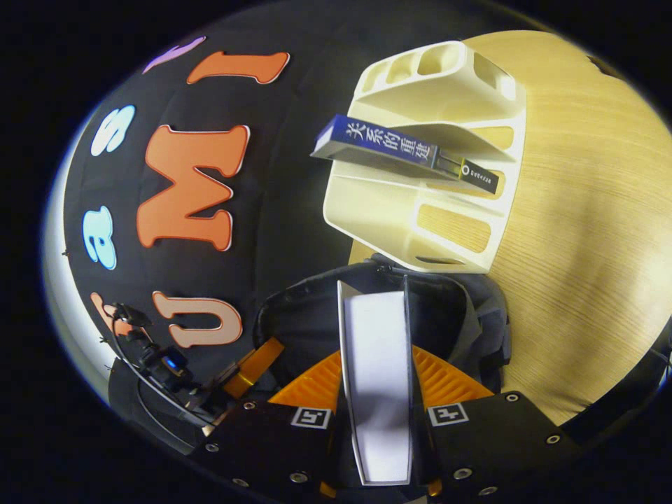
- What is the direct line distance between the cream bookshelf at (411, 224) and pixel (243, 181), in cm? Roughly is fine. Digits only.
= 44
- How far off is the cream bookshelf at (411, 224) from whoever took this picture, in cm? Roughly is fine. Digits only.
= 43
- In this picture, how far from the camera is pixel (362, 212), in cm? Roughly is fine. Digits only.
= 41
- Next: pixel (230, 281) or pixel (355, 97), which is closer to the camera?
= pixel (355, 97)
